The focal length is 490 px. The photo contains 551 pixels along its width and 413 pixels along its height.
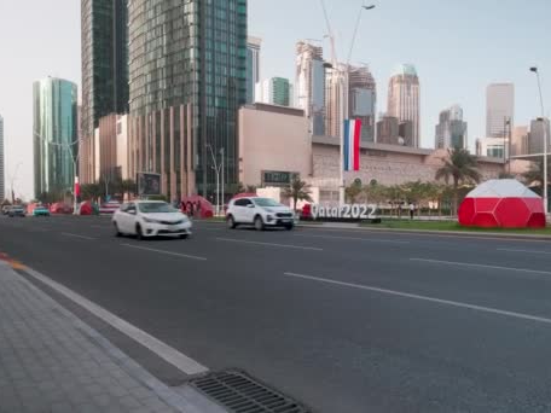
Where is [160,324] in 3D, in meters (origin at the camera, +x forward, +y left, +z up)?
(6.00, 1.40, -1.43)

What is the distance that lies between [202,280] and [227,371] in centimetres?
471

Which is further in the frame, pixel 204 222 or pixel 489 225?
pixel 204 222

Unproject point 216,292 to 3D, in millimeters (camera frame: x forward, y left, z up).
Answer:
(7810, 925, -1367)

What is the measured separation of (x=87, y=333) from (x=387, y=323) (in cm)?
335

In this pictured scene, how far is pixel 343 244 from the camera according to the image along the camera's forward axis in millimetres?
15652

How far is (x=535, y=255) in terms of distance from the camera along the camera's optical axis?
1274cm

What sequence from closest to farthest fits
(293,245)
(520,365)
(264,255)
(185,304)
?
(520,365)
(185,304)
(264,255)
(293,245)

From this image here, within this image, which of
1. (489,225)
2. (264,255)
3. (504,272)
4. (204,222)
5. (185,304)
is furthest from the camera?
(204,222)

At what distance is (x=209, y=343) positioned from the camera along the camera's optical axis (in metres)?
5.20

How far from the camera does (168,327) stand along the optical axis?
582 centimetres

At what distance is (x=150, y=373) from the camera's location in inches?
165

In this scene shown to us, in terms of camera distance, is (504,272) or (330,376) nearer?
(330,376)

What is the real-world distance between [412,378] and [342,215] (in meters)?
26.8

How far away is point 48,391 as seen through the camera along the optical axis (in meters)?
3.72

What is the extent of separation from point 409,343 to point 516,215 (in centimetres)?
2325

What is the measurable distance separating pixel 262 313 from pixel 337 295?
150cm

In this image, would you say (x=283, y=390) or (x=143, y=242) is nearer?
(x=283, y=390)

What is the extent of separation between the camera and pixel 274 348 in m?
4.94

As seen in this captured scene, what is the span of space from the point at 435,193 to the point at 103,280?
5972 cm

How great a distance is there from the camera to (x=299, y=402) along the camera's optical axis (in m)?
3.67

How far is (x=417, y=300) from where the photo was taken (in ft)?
22.8

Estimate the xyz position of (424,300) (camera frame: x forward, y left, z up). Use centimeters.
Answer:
(693, -211, -132)
